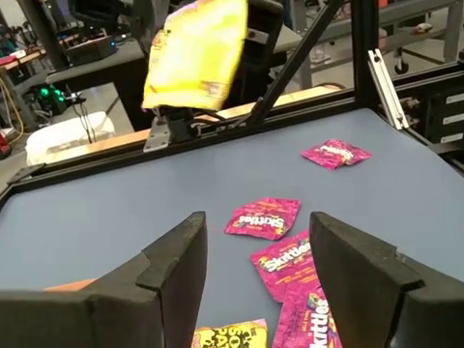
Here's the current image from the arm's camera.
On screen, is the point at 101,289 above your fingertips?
No.
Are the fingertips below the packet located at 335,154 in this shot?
Yes.
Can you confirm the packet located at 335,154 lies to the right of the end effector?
Yes
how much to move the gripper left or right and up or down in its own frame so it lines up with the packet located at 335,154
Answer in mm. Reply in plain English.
The alignment correction needed for the packet located at 335,154 in gripper coordinates is 148 mm to the right and 75 mm down.
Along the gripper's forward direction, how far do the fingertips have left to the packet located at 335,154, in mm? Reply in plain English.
The fingertips would come level with the packet located at 335,154 after a forward move of 365 mm.
